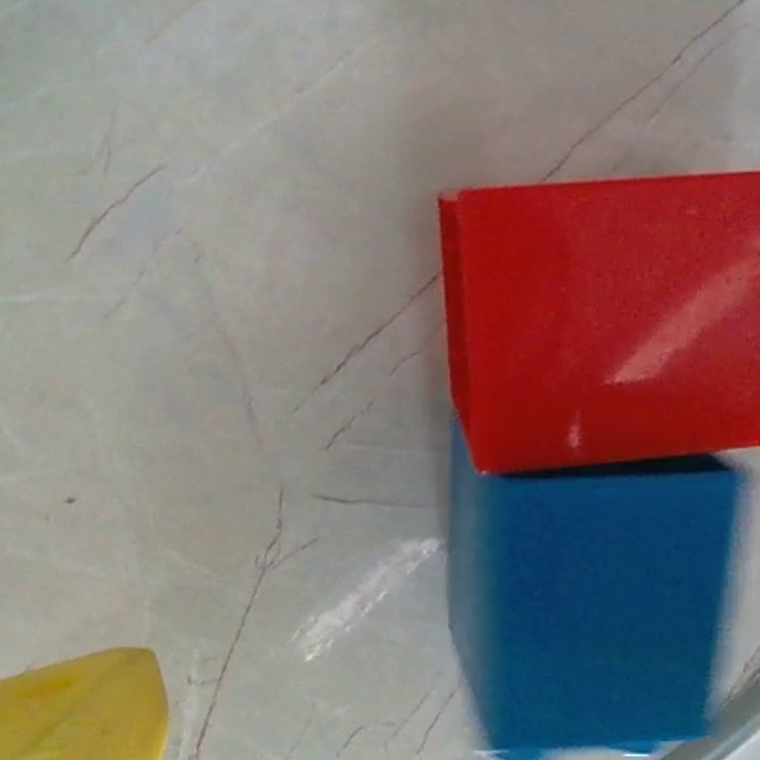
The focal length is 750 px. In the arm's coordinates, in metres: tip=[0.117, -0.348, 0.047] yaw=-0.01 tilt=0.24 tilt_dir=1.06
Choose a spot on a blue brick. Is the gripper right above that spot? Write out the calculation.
Blue brick: at (594, 602)
Going straight down, the gripper lands at: (466, 686)
Error right in the picture ≈ 0.016 m
Error up in the picture ≈ 0.012 m
Picture right, in the arm's axes = (cos(yaw), sin(yaw)) = (cos(-0.01), sin(-0.01)) = (1.000, -0.010)
Picture up, in the arm's axes = (-sin(yaw), cos(yaw)) = (0.010, 1.000)
Move = error right × picture right + error up × picture up = 0.016 × (1.000, -0.010) + 0.012 × (0.010, 1.000) = (0.016, 0.012) m
Goal = tip + move = (0.117, -0.348) + (0.016, 0.012) = (0.133, -0.336) m
Distance to move = √(0.016² + 0.012²) = 0.02000 m
Lined up (within 0.02 m)? 0.02000 ≥ 0.02, so no
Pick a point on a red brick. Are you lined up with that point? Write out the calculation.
Red brick: at (622, 318)
Going straight down, the gripper lands at: (466, 686)
Error right in the picture ≈ 0.018 m
Error up in the picture ≈ 0.046 m
Picture right, in the arm's axes = (cos(yaw), sin(yaw)) = (cos(-0.01), sin(-0.01)) = (1.000, -0.010)
Picture up, in the arm's axes = (-sin(yaw), cos(yaw)) = (0.010, 1.000)
Move = error right × picture right + error up × picture up = 0.018 × (1.000, -0.010) + 0.046 × (0.010, 1.000) = (0.018, 0.046) m
Goal = tip + move = (0.117, -0.348) + (0.018, 0.046) = (0.135, -0.302) m
Distance to move = √(0.018² + 0.046²) = 0.049 m
Lined up (within 0.02 m)? 0.049 ≥ 0.02, so no
